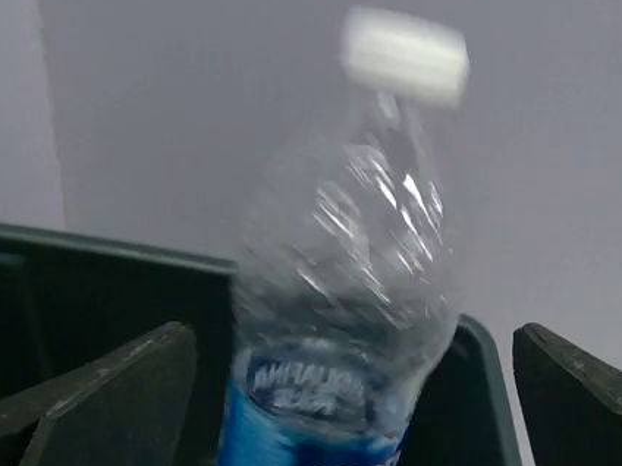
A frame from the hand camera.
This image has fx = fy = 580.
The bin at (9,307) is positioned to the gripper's left.
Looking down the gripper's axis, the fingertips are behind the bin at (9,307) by 4.6 in.
